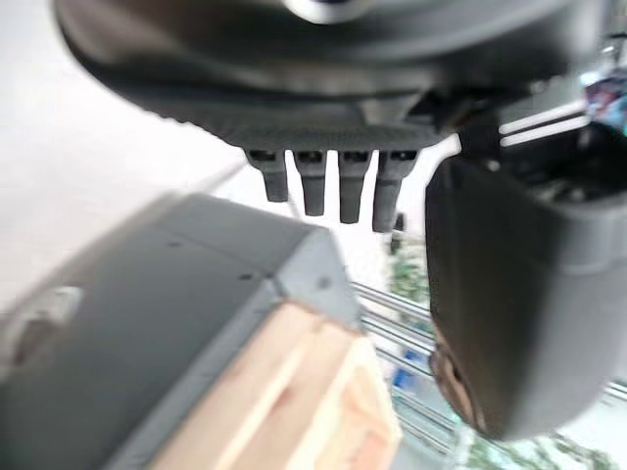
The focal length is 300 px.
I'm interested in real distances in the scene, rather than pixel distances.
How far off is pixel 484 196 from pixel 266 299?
1.216 ft

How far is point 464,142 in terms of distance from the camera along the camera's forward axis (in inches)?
2.35

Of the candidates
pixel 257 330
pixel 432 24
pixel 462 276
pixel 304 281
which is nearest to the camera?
pixel 432 24

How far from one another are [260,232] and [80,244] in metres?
0.341

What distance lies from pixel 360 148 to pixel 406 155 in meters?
0.029

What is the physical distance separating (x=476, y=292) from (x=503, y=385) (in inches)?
0.95

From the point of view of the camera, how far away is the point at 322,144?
0.242 feet

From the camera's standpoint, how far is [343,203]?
13.1 centimetres

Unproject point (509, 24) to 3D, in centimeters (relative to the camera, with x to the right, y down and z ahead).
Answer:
(2.5, -3.1, 4.2)

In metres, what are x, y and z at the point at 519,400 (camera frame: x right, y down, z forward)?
(0.044, 0.036, 0.069)

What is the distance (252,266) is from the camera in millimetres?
426

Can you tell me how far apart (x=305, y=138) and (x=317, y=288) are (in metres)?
0.428

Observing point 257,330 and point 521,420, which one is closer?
point 521,420

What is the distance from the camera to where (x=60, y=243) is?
1.690 feet

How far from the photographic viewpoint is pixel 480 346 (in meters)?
0.073

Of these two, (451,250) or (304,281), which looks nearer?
(451,250)

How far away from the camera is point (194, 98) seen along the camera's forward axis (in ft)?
0.182

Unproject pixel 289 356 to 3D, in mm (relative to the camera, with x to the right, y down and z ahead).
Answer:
(-48, 135, 360)

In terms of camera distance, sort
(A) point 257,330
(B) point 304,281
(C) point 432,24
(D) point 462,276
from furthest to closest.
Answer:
(B) point 304,281, (A) point 257,330, (D) point 462,276, (C) point 432,24

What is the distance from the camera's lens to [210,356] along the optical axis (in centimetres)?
34.4

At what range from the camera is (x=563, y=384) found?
0.064 metres

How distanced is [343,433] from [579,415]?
66.0cm
